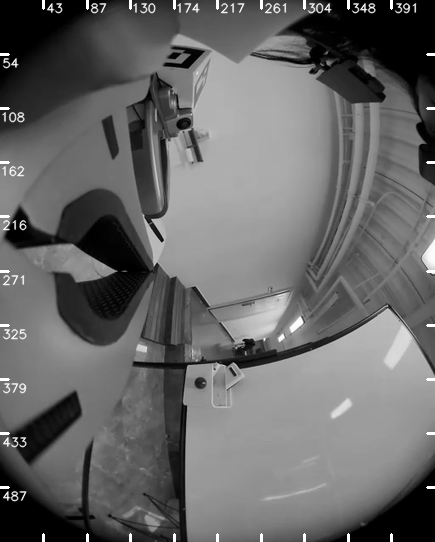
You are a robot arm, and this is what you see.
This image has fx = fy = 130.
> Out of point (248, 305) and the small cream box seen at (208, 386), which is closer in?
The small cream box seen at (208, 386), by the look of it.
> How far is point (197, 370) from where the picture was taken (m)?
Point (197, 370) sits about 0.31 m away.
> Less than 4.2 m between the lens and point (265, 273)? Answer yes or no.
yes
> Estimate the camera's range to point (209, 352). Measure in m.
2.26 m.
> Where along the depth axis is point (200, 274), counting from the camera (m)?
Looks like 2.04 m.
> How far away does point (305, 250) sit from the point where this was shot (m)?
The camera is 1.93 m from point (305, 250).
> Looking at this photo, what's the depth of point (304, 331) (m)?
Maybe 3.05 m.
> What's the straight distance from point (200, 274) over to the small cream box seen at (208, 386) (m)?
roughly 1.81 m
